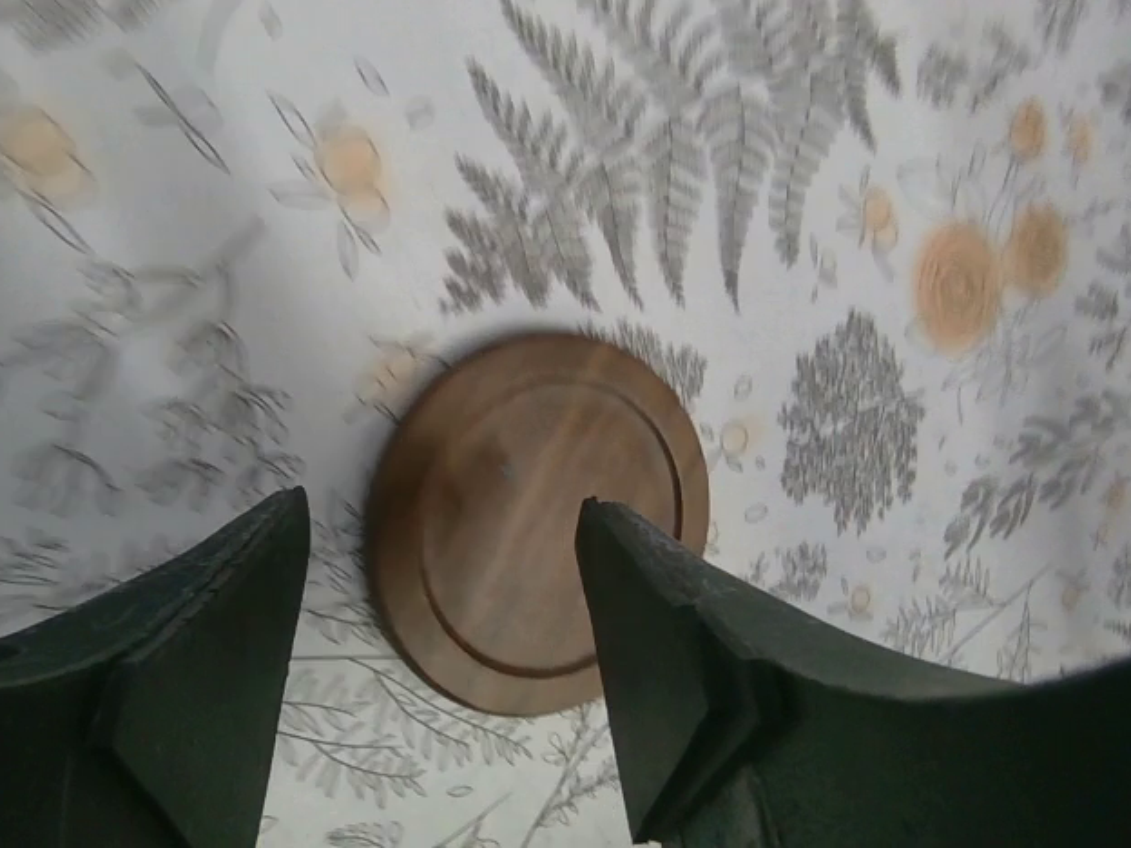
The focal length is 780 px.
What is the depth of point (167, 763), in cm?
7.5
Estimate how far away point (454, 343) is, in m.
0.173
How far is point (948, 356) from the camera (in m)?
0.240
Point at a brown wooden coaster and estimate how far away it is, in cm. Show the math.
Position in the image: (551, 426)
Edge pixels: (419, 673), (639, 361)
Size in the image = sqrt((639 - 419)^2 + (673 - 361)^2) = 382 px
Physical size ≈ 8.9 cm
Distance from the camera = focal length * physical size / size in the image = 780 * 8.9 / 382 = 18.2 cm
